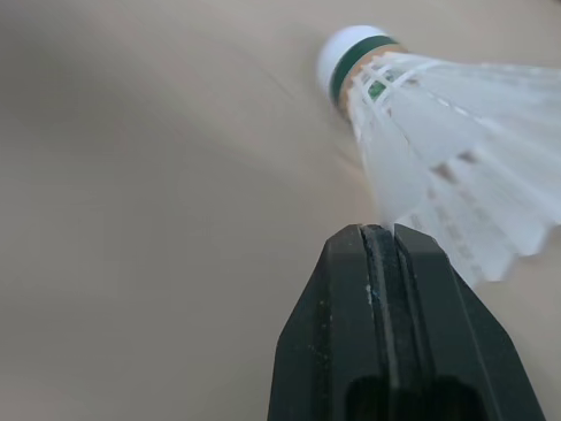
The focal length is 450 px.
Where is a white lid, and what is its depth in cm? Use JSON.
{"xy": [351, 36], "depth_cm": 13.8}
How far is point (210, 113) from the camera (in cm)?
11.8
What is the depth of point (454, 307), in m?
0.07
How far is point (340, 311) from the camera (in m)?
0.06
